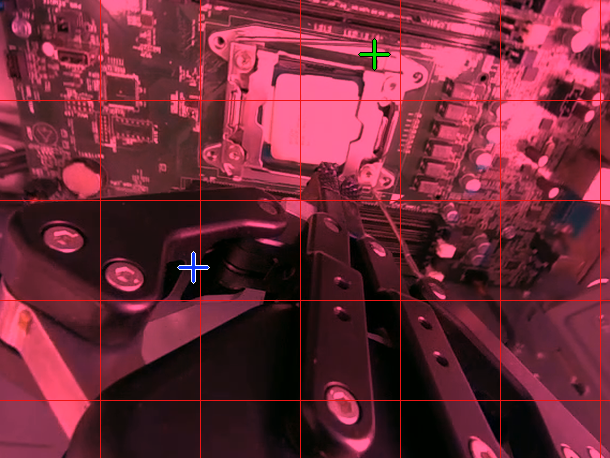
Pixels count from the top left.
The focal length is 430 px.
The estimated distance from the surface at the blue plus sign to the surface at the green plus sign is 14 cm.
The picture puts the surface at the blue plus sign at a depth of 10 cm.
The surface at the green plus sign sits 19 cm from the camera.
